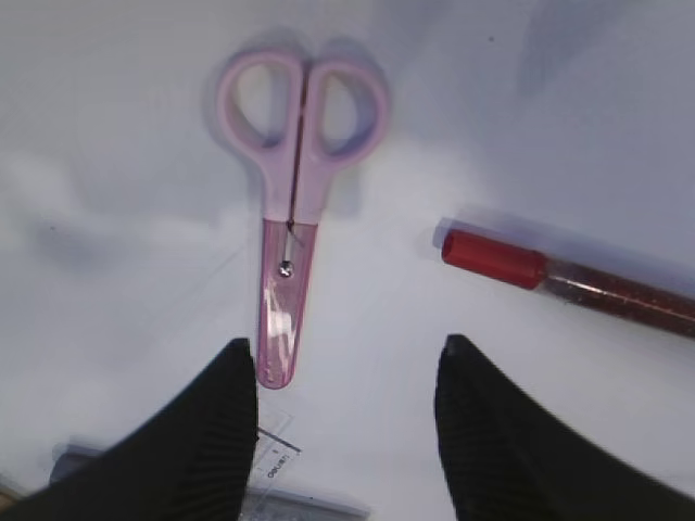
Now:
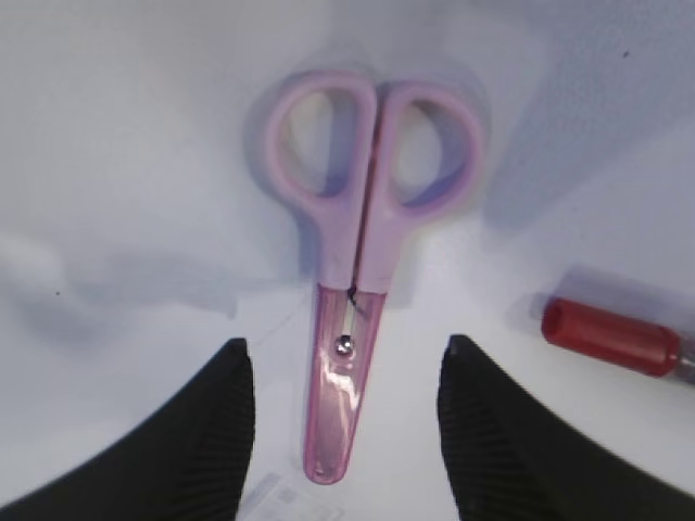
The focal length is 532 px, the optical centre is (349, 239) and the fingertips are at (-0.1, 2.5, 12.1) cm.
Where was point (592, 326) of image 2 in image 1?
[477, 248]
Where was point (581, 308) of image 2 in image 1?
[470, 237]
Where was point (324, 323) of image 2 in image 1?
[268, 250]
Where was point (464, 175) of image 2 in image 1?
[373, 131]
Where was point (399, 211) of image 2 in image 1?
[324, 158]
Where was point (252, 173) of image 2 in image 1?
[207, 127]
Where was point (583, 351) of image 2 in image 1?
[472, 269]
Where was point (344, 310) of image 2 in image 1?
[285, 238]
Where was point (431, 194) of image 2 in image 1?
[350, 146]
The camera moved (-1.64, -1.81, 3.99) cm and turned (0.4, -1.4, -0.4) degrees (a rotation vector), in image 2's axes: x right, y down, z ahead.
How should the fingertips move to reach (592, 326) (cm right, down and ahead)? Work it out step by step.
Match in image 1: (477, 248)
Lens distortion: small
Without the rotation = (477, 248) rotated by (-0.4, 1.4, 0.4) degrees = (491, 253)
Shift in x = 491 − 592 = -101 px
Pixels from centre = 491 − 349 = 142 px
Depth = (focal length × move right − pixels from centre × move ahead) ÷ shift = (532 × (-1.64) − 142 × 3.99) ÷ (-101) = (-872.48 − 566.58) ÷ (-101) = -1439.06 ÷ (-101) = 14.2 cm
Right of the camera = (x − centre x) × depth ÷ focal length = (592 − 349) × 14.2 ÷ 532 = 6.5 cm
Down from the camera = (y − centre y) × depth ÷ focal length = (326 − 239) × 14.2 ÷ 532 = 2.3 cm
Offset = (right, down, depth) − fingertips = (6.5, 2.3, 14.2) − (-0.1, 2.5, 12.1) = (6.6, -0.2, 2.1) cm
Between the fingers? no
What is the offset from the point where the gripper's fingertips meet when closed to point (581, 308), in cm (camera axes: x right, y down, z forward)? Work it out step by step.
Match in image 1: (470, 237)
Lens distortion: small
Without the rotation = (470, 237) rotated by (-0.4, 1.4, 0.4) degrees = (484, 242)
Shift in x = 484 − 581 = -97 px
Pixels from centre = 484 − 349 = 135 px
Depth = (focal length × move right − pixels from centre × move ahead) ÷ shift = (532 × (-1.64) − 135 × 3.99) ÷ (-97) = (-872.48 − 538.65) ÷ (-97) = -1411.13 ÷ (-97) = 14.5 cm
Right of the camera = (x − centre x) × depth ÷ focal length = (581 − 349) × 14.5 ÷ 532 = 6.3 cm
Down from the camera = (y − centre y) × depth ÷ focal length = (308 − 239) × 14.5 ÷ 532 = 1.9 cm
Offset = (right, down, depth) − fingertips = (6.3, 1.9, 14.5) − (-0.1, 2.5, 12.1) = (6.4, -0.6, 2.4) cm
Between the fingers? no
